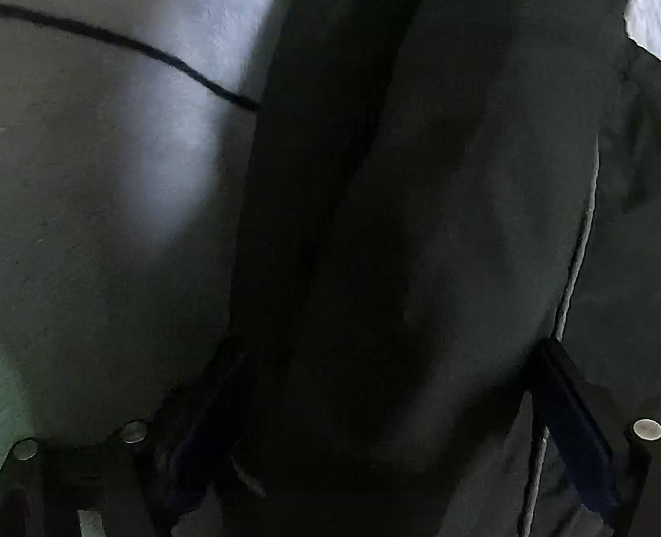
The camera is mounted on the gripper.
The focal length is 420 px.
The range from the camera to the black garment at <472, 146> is 8.1 cm.
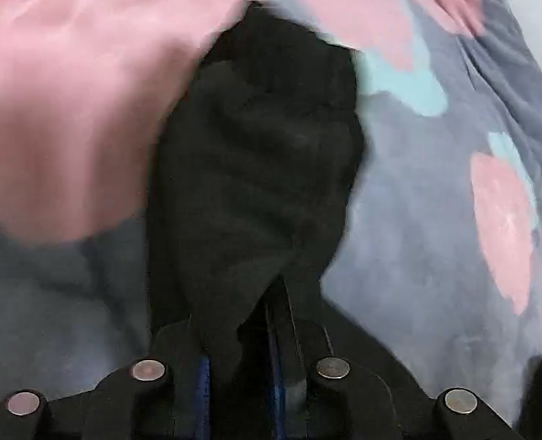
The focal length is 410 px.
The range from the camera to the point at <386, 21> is 37.0 cm.
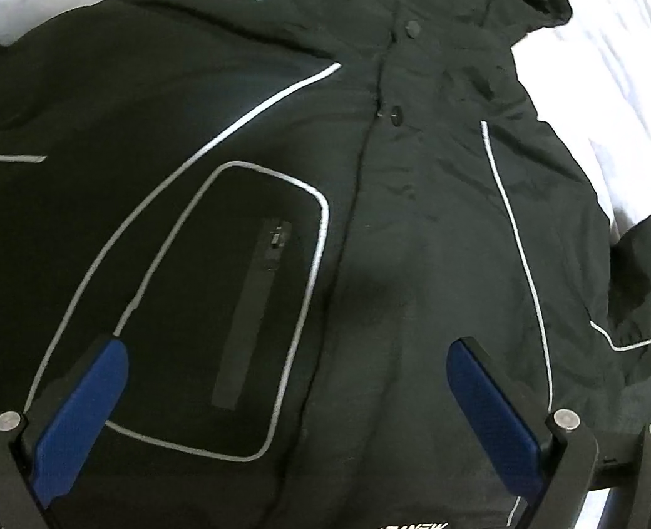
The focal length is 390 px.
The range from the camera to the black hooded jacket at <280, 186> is 22.2 cm.
